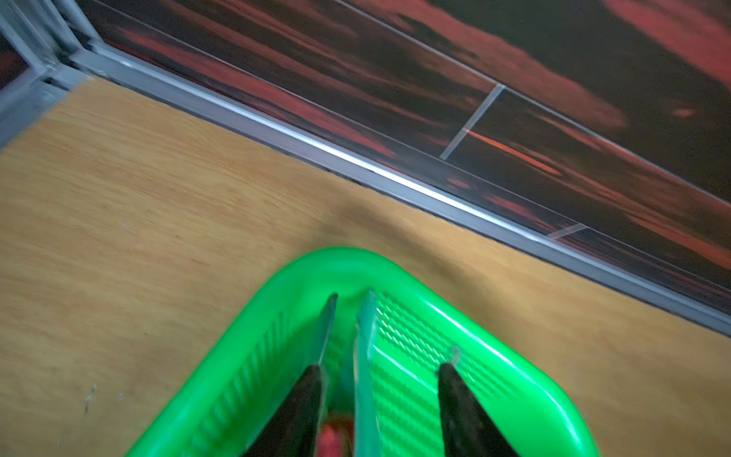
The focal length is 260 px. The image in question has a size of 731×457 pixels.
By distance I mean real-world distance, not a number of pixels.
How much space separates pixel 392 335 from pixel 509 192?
0.22 m

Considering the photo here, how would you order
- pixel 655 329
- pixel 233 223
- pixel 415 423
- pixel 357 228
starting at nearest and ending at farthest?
pixel 415 423 → pixel 233 223 → pixel 357 228 → pixel 655 329

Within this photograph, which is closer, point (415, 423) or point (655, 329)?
point (415, 423)

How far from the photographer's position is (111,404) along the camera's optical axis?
18.7cm

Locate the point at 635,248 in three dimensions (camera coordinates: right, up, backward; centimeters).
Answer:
(36.5, -2.2, -35.6)

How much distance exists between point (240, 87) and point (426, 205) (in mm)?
255

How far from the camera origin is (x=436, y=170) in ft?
1.04

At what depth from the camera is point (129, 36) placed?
263 mm

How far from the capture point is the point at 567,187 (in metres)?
0.28

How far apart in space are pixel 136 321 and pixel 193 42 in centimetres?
24.7

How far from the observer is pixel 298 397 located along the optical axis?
0.07m

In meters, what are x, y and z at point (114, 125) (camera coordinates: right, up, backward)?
(-0.276, 0.105, -0.271)

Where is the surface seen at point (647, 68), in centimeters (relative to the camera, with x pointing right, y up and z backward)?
(18.4, 10.3, -17.2)

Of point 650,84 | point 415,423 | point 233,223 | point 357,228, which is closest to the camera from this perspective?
point 650,84

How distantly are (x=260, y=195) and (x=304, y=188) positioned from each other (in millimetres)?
49

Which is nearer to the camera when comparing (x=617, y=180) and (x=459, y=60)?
(x=459, y=60)

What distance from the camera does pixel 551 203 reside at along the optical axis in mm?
316

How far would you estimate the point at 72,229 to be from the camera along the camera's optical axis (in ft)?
0.74

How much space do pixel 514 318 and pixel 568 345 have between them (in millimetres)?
80

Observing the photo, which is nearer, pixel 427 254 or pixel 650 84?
pixel 650 84

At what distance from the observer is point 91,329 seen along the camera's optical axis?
20.0 cm

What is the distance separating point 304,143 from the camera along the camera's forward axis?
322 millimetres
